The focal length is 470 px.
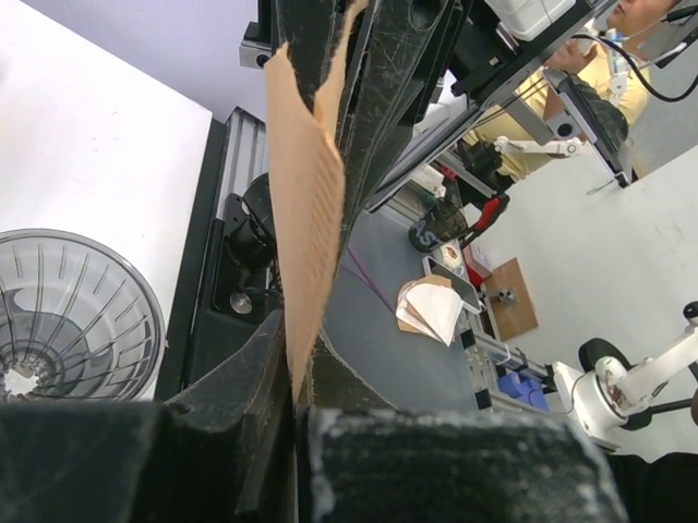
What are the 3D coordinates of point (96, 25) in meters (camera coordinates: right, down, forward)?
(-0.369, -0.345, 0.662)

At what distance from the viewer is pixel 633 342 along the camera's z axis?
2161 mm

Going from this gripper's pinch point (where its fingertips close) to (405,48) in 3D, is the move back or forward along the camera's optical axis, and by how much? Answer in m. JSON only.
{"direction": "back", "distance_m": 0.018}

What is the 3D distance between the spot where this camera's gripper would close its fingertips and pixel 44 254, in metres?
0.172

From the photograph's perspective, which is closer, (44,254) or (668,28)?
(44,254)

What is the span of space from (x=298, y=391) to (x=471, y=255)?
2.915 metres

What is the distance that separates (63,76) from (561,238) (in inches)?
99.56

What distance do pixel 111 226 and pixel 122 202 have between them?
1.62 inches

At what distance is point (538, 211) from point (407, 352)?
2.284m

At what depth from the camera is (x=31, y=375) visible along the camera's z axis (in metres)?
0.263

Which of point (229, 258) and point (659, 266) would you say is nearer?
point (229, 258)

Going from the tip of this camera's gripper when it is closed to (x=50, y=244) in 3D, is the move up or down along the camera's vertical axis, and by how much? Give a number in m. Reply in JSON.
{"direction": "up", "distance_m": 0.027}

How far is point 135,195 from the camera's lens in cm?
55.4

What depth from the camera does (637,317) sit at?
218.4 centimetres

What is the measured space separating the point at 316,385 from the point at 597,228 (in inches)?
106.82

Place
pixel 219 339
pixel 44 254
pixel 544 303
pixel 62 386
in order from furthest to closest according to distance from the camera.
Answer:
1. pixel 544 303
2. pixel 219 339
3. pixel 62 386
4. pixel 44 254

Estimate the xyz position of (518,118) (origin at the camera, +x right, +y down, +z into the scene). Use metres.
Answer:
(0.294, -0.250, 0.849)

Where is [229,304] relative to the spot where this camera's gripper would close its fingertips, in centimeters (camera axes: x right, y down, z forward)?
(-12.6, 3.3, 40.6)

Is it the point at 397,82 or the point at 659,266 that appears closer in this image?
the point at 397,82

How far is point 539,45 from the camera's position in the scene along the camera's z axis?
16.96 inches

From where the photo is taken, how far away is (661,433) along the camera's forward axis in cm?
196.8

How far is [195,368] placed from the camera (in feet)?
1.589

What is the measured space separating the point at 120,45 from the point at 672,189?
96.11 inches

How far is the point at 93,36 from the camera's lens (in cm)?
67.2

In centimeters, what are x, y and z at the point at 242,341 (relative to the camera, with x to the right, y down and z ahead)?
(-12.5, 9.4, 54.5)

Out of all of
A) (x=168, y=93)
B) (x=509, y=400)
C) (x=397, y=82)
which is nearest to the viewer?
(x=397, y=82)

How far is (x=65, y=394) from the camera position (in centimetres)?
26.4
